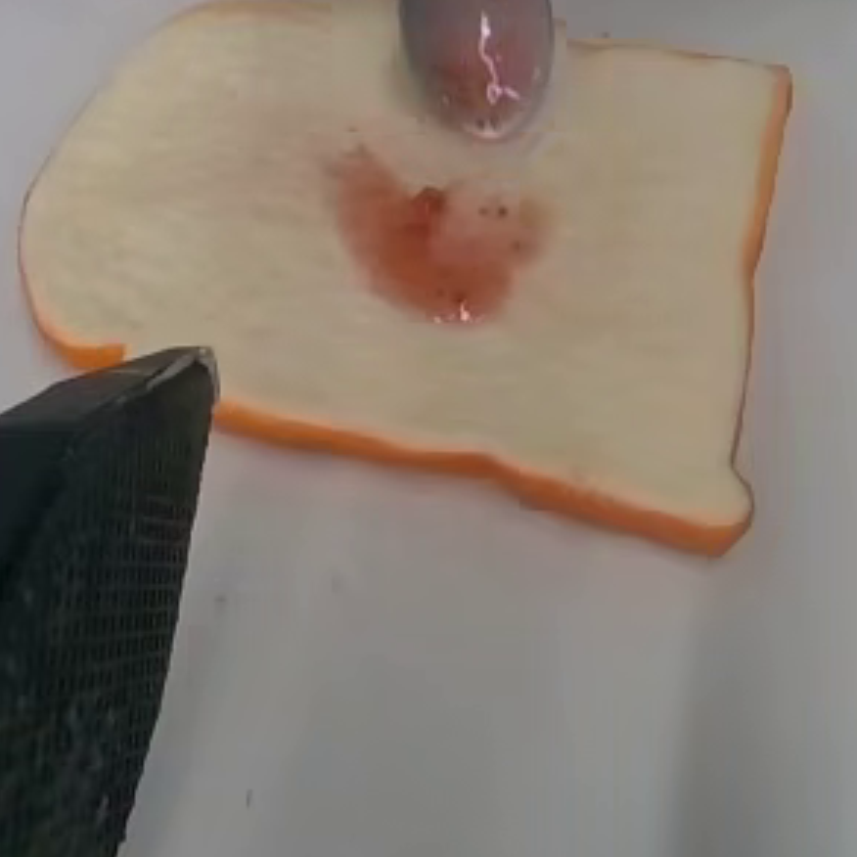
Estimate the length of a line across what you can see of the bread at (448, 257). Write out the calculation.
True size: about 14.3 cm
Endpoints: (37, 183), (754, 312)
Size in pixels = sqrt((754 - 37)^2 + (312 - 183)^2) = 729 px
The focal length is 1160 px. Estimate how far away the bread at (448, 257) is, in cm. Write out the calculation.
Distance = focal length * true size / size in pixels = 1160 * 14.3 / 729 = 22.8 cm
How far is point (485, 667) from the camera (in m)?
0.177
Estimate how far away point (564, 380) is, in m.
0.203
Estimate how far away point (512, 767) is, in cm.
16.8
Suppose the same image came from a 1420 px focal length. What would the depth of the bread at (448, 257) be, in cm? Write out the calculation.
Distance = focal length * true size / size in pixels = 1420 * 14.3 / 729 = 27.9 cm
